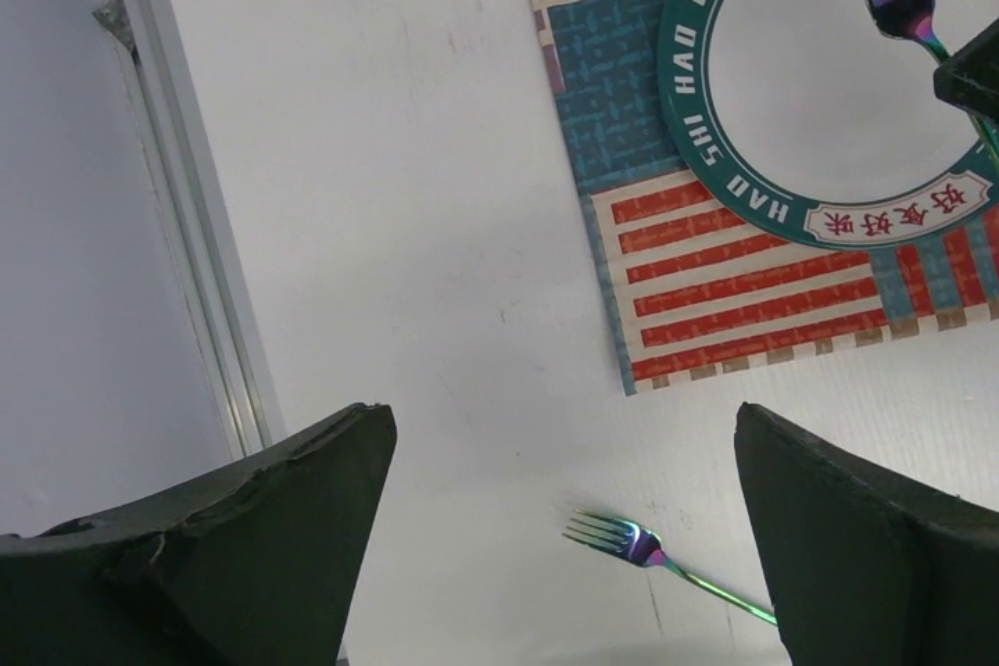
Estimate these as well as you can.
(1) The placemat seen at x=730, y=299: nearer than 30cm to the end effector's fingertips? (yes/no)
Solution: Yes
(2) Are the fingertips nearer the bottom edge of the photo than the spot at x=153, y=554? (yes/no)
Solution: No
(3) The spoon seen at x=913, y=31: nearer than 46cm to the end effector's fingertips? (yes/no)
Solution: Yes
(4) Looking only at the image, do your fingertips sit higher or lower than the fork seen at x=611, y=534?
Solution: Higher
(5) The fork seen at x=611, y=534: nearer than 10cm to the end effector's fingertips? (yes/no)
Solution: No
